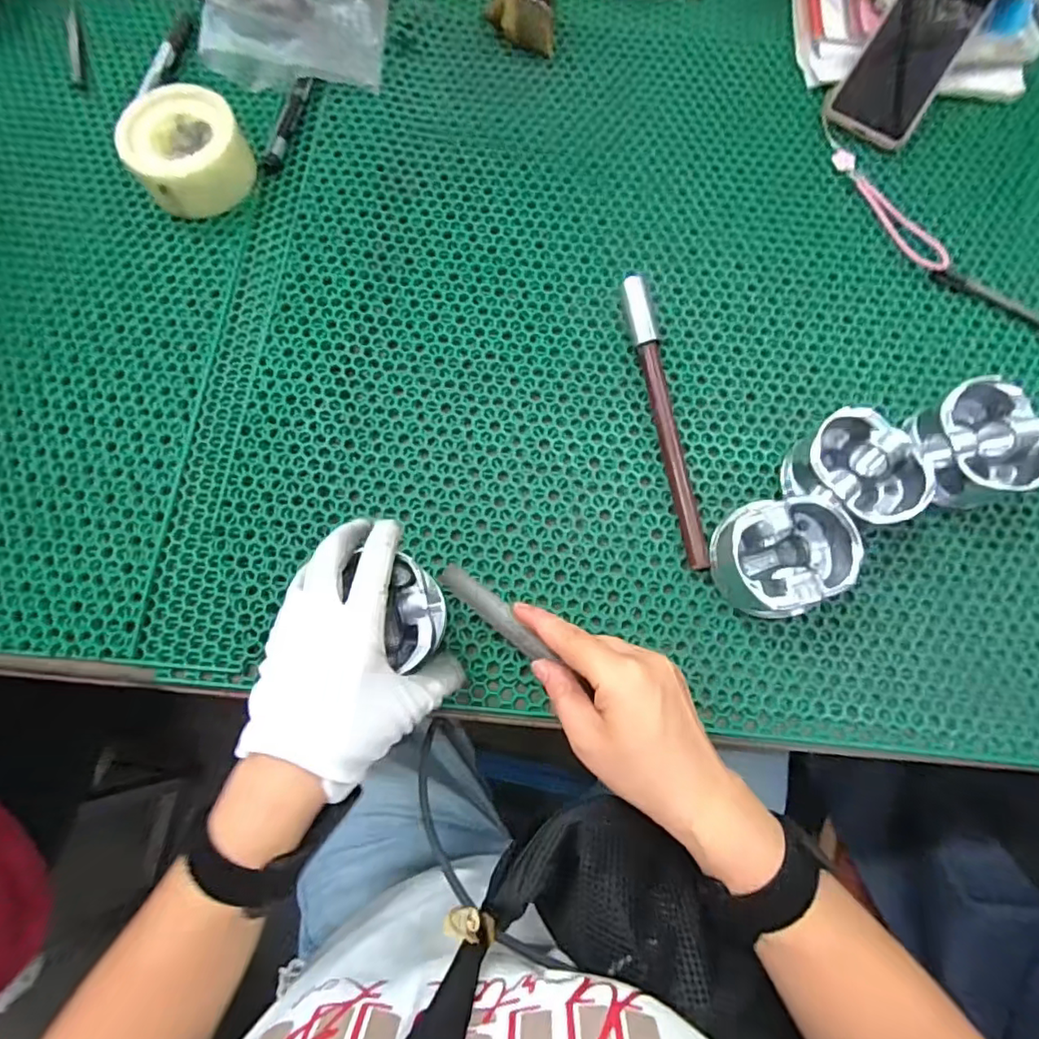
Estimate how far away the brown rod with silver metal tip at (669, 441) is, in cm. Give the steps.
Endpoints: (628, 275), (703, 571)
Actual size ~ 24.2 cm
Size in the image = sqrt((703 - 628)**2 + (571 - 275)**2) = 305 px
Focal length ~ 550 px
Depth = focal length * actual size / size in the image = 550 * 24.2 / 305 = 43.6 cm
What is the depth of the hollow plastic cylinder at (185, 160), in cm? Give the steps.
Endpoints: (154, 89), (215, 217)
Actual size ~ 12.1 cm
Size in the image = sqrt((215 - 154)**2 + (217 - 89)**2) = 142 px
Depth = focal length * actual size / size in the image = 550 * 12.1 / 142 = 46.9 cm
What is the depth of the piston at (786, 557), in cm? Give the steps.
Endpoints: (709, 555), (864, 555)
Actual size ~ 11.0 cm
Size in the image = 864 - 709 = 155 px
Depth = focal length * actual size / size in the image = 550 * 11.0 / 155 = 39.0 cm
